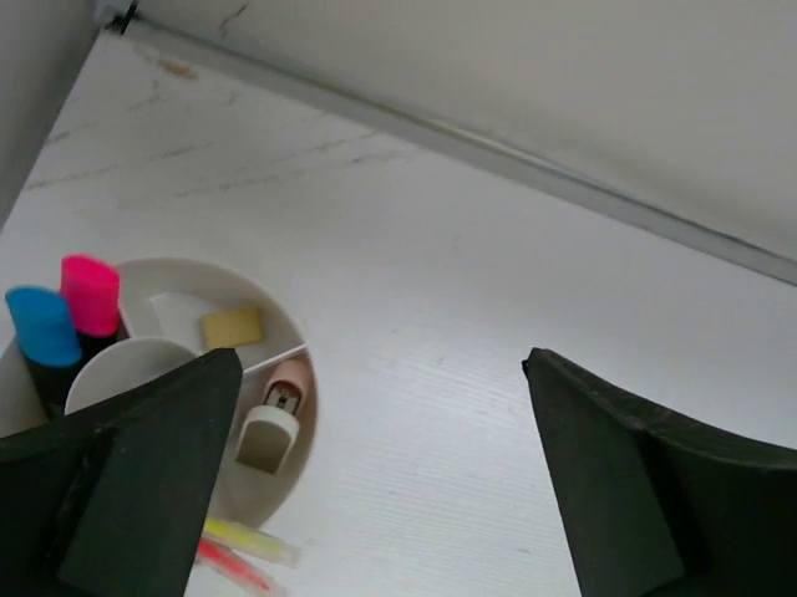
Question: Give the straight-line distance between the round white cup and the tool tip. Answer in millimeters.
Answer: 131 mm

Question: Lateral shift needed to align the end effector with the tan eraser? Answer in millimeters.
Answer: 99 mm left

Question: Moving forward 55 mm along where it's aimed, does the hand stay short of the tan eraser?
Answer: yes

